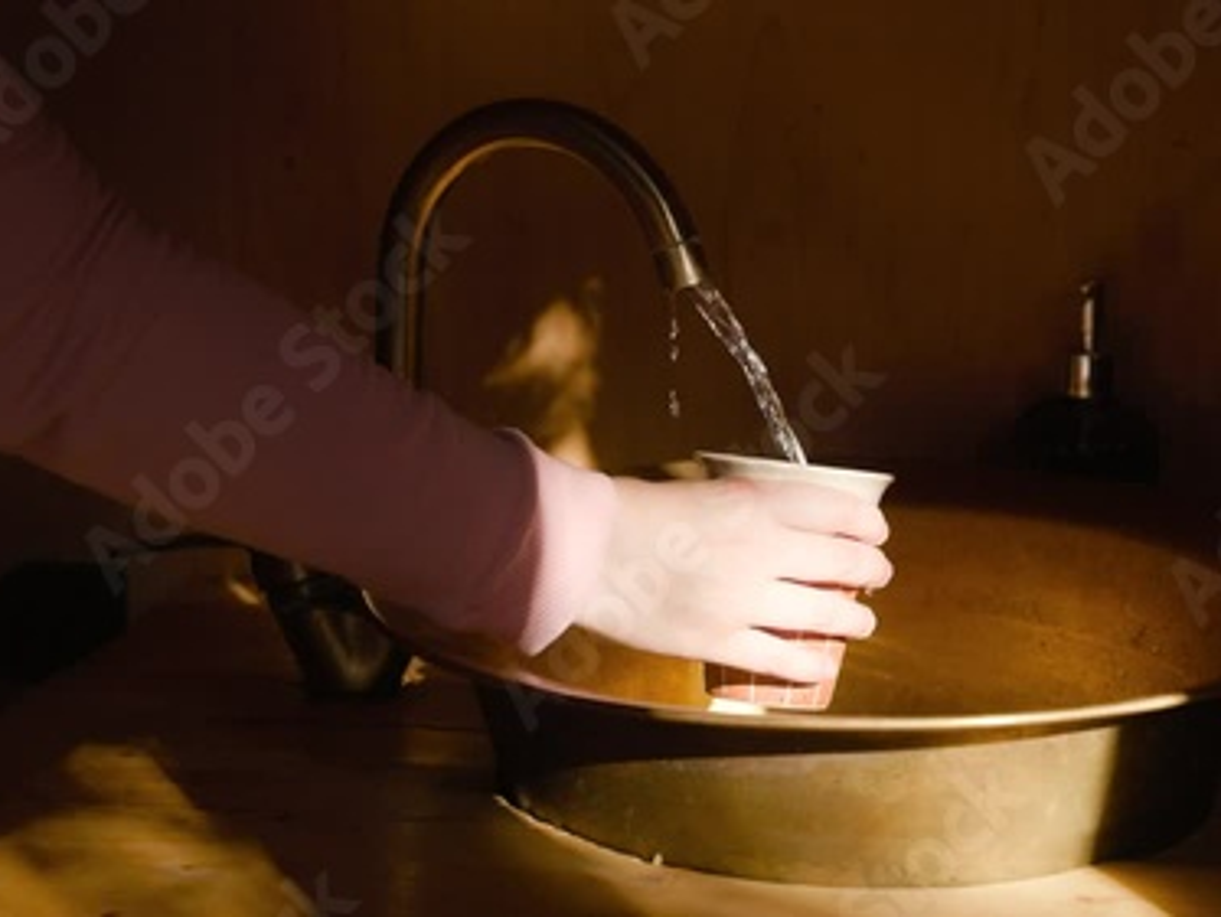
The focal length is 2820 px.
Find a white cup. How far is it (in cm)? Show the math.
Pixel: (817, 641)
Endpoints: (772, 706), (804, 465)
Size in the image = sqrt((804 - 772)^2 + (706 - 465)^2) = 243 px
True size ≈ 9.3 cm
Depth = focal length * true size / size in the image = 2820 * 9.3 / 243 = 107.9 cm
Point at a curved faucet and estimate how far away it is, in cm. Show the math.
Pixel: (403, 262)
Endpoints: (298, 667), (572, 106)
Size in the image = sqrt((572 - 298)^2 + (667 - 106)^2) = 624 px
True size ≈ 28.3 cm
Depth = focal length * true size / size in the image = 2820 * 28.3 / 624 = 127.9 cm
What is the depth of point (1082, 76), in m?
1.452
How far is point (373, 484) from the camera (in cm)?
96.5
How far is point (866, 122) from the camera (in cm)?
147.1
